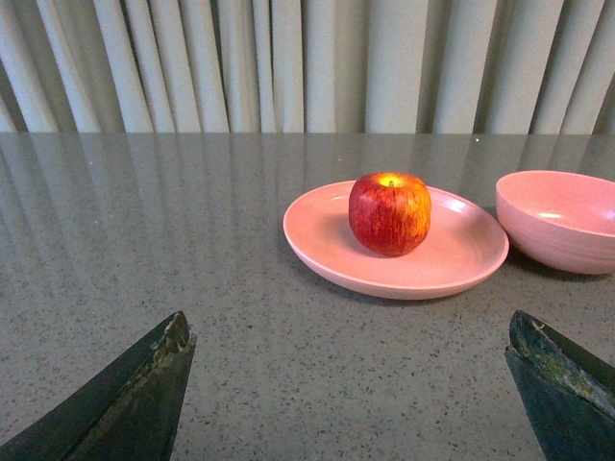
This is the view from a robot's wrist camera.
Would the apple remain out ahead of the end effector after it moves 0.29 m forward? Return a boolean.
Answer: False
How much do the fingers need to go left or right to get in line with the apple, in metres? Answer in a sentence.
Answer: The lateral offset of the apple from the gripper fingertips is 0.055 m to the right.
